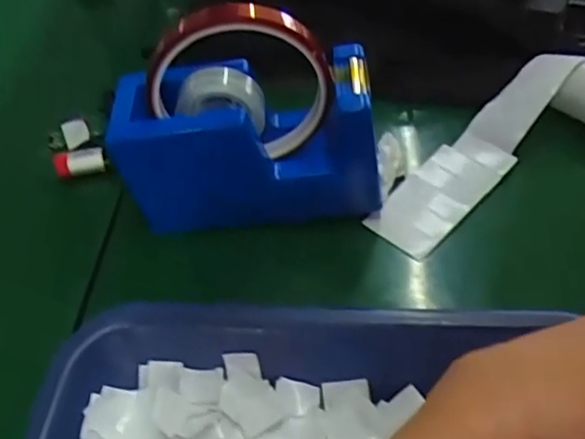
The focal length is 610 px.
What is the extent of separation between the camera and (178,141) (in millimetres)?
291

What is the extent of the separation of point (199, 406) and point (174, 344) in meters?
0.029

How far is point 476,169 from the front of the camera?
0.348 metres

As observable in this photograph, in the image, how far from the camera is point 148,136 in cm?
29.1

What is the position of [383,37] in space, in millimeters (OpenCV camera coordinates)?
(57, -115, 383)

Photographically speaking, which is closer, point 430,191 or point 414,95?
point 430,191

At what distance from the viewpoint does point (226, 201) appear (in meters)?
0.323

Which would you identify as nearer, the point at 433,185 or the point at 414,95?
the point at 433,185

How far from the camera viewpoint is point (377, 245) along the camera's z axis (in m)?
0.347

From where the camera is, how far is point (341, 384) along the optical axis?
0.883ft

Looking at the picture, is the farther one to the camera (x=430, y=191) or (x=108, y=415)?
(x=430, y=191)

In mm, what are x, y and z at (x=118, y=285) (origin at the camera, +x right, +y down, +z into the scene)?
(-111, 42, 388)

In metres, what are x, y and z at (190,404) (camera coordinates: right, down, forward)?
(-0.044, 0.081, 0.265)

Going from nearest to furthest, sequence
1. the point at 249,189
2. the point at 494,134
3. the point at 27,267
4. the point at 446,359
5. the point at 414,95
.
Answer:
the point at 446,359
the point at 249,189
the point at 494,134
the point at 414,95
the point at 27,267

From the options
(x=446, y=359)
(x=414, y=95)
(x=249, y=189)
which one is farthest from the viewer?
(x=414, y=95)

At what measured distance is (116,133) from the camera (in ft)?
0.975

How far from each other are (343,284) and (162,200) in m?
0.124

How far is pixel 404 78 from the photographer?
0.389 meters

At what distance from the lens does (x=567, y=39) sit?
0.383 m

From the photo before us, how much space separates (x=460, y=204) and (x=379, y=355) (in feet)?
0.367

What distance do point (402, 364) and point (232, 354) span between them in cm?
7.5

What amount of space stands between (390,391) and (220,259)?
0.139 meters

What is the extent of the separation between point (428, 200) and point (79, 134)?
22.6cm
